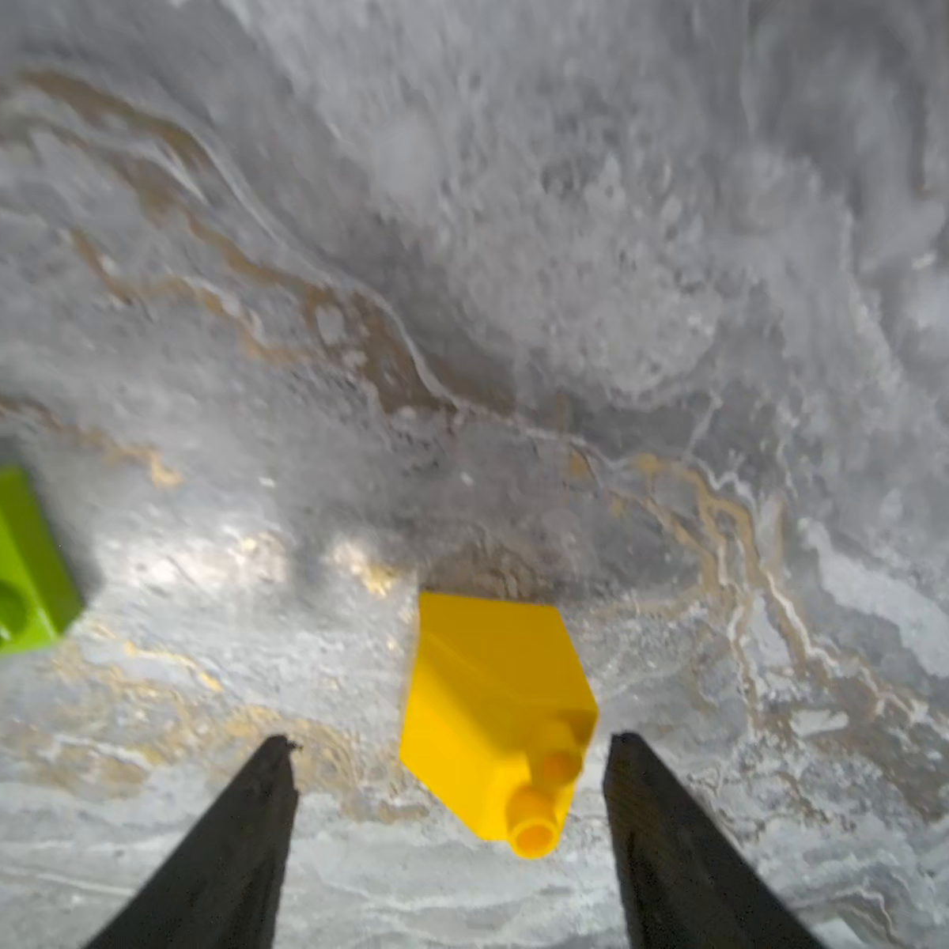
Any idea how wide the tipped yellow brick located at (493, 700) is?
3.6 cm.
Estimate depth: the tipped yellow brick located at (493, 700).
9.3 cm.
